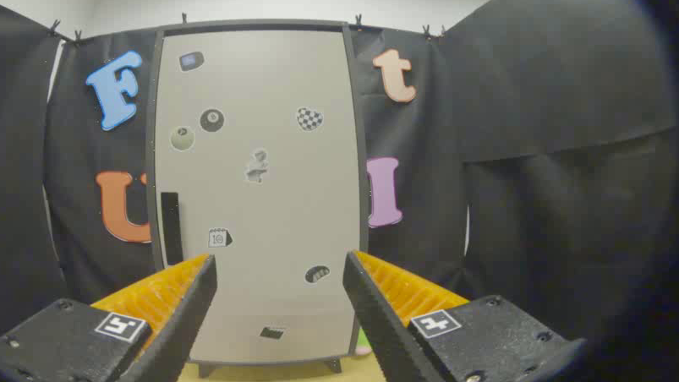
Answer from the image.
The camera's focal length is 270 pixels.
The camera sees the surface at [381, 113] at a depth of 43 inches.
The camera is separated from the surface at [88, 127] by 29 inches.
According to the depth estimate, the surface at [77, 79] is 27 inches from the camera.
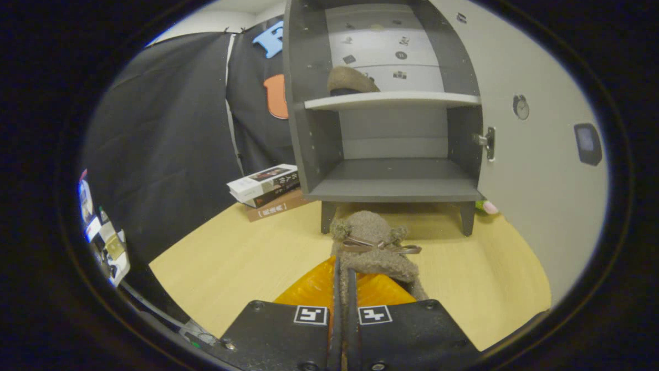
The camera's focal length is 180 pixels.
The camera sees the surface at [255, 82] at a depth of 30 inches.
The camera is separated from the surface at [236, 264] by 13 inches.
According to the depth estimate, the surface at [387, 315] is 2 inches from the camera.
